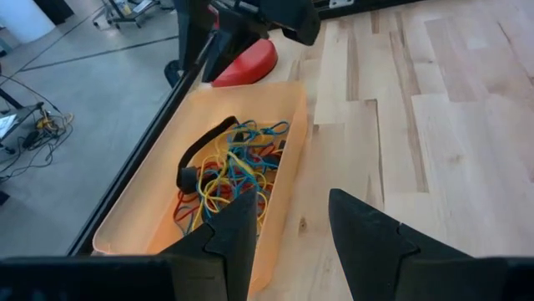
Should the TCP slide left or right to align with the orange bin @ (138, 230)? Answer: Left.
Give me the range from the camera to the orange bin @ (138, 230). Measure in meters. Answer: About 0.334 metres.
